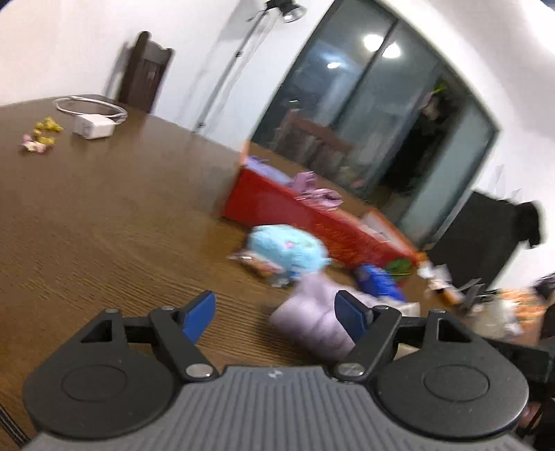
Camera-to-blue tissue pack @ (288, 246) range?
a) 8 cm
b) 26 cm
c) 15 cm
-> b)
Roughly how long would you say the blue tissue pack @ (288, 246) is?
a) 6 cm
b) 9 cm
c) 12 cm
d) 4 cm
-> b)
